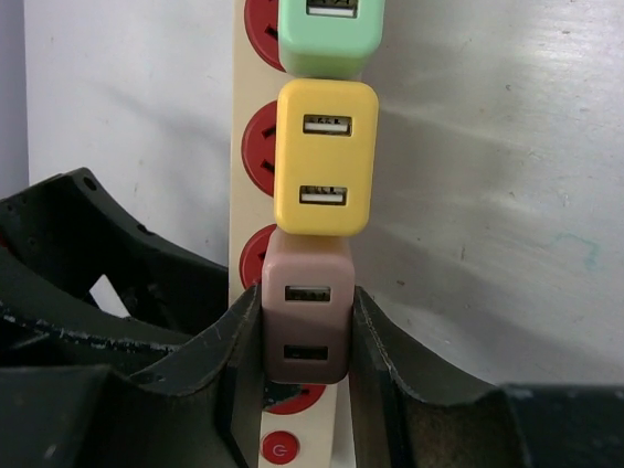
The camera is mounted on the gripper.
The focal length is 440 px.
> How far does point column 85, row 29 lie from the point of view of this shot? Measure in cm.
35.2 cm
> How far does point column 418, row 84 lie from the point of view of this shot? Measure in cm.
16.3 cm
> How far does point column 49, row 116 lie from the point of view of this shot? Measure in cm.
43.5 cm
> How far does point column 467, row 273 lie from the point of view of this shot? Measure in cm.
15.8 cm
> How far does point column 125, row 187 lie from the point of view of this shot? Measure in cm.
33.6 cm
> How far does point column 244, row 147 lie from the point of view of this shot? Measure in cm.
15.4 cm
